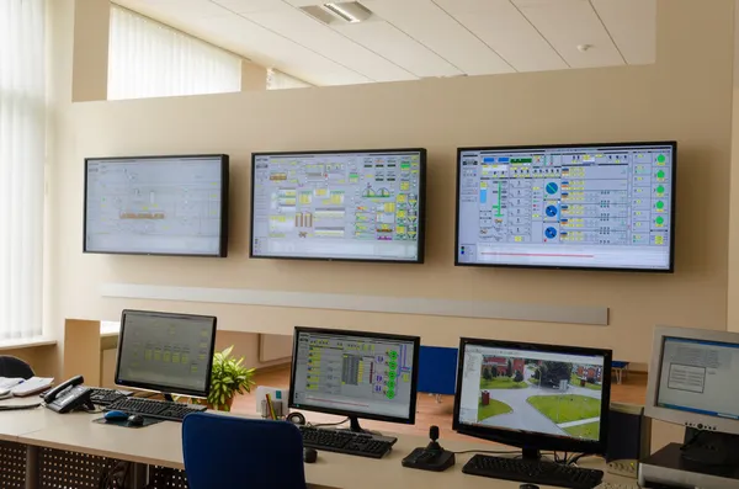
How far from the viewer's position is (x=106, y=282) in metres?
5.14

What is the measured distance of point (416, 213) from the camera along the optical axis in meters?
4.21

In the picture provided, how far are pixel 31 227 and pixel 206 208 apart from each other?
1.39 m

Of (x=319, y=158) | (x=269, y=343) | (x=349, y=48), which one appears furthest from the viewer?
(x=269, y=343)

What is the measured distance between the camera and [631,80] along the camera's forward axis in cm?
390

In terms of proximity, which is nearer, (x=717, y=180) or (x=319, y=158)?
(x=717, y=180)

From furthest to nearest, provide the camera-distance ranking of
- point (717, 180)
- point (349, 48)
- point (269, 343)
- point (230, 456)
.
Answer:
point (269, 343) > point (349, 48) > point (717, 180) > point (230, 456)

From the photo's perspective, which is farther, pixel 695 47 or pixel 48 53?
pixel 48 53

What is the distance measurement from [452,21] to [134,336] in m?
3.65

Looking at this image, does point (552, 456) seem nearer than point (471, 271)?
Yes

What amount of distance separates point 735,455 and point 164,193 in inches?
137

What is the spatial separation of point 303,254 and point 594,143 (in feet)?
5.53

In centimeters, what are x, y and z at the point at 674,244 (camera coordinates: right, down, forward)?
(143, 0, 371)

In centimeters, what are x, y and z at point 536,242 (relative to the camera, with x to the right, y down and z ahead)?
(84, -1, 399)

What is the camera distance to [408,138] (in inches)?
171

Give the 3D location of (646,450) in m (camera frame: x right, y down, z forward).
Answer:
(1.00, 0.75, 2.88)

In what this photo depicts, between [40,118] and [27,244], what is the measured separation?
0.85 metres

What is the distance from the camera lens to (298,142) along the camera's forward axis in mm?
4602

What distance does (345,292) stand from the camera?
4480 mm

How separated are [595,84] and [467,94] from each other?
2.17ft

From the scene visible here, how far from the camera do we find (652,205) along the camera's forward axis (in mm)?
3768

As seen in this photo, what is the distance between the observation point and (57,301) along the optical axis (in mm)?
5344

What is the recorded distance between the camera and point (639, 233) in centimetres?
379
